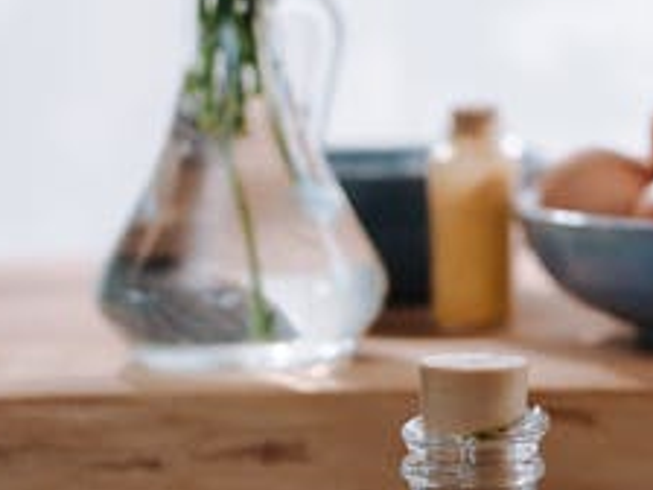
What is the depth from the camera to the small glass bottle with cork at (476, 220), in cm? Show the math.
Opposite edges: (472, 104), (472, 336)
Real size across the view ≈ 11.9 cm
Size in the image = 336 − 104 = 232 px
Focal length ≈ 2590 px
Distance = focal length × real size / size in the image = 2590 × 11.9 / 232 = 132.8 cm
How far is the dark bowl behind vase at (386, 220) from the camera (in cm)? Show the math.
Opposite edges: (389, 147), (391, 312)
Real size across the view ≈ 8.8 cm
Size in the image = √((391 − 389)² + (312 − 147)²) = 165 px
Distance = focal length × real size / size in the image = 2590 × 8.8 / 165 = 138.1 cm
